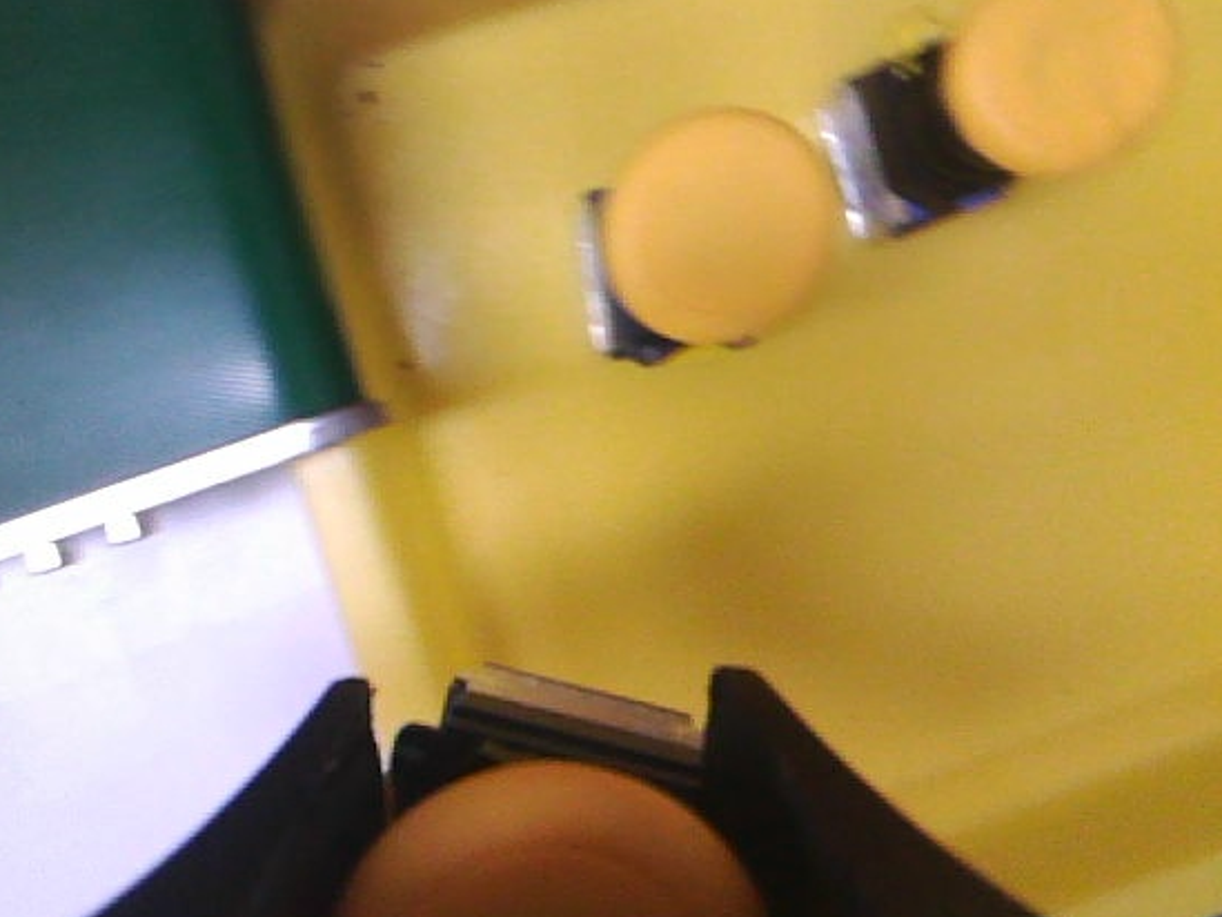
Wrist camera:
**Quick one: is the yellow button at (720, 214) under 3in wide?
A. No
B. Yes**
B

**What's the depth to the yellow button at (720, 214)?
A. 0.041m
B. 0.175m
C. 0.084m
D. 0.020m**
B

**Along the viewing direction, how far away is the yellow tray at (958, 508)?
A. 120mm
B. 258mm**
B

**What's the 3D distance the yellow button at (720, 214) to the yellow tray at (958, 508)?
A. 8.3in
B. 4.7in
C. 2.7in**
B

